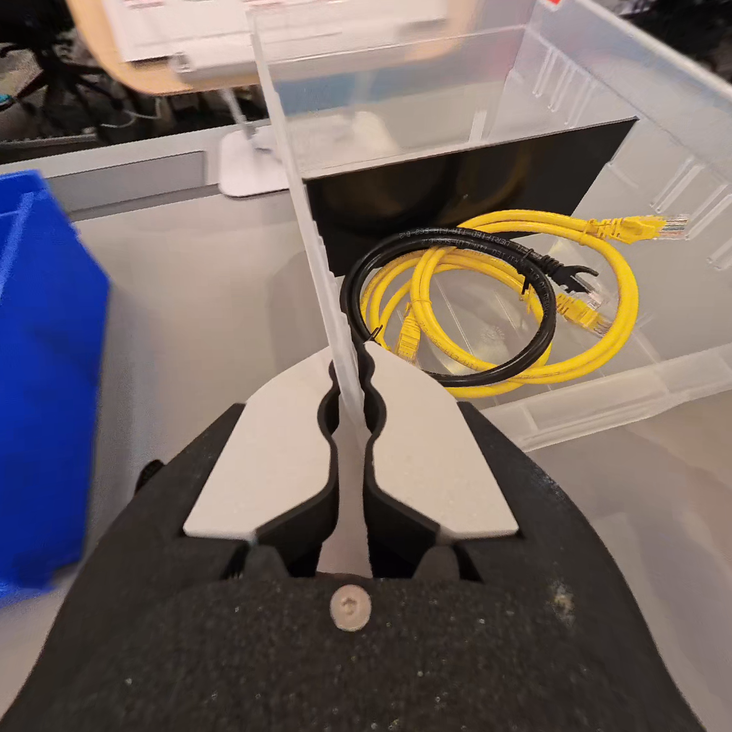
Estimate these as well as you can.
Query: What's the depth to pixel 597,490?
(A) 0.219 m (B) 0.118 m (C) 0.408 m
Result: (A)
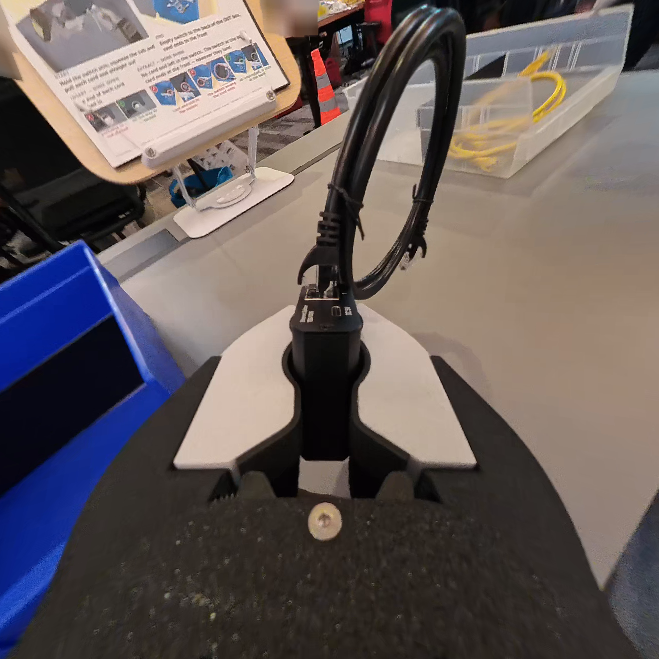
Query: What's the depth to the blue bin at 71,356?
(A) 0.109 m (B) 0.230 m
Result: (B)
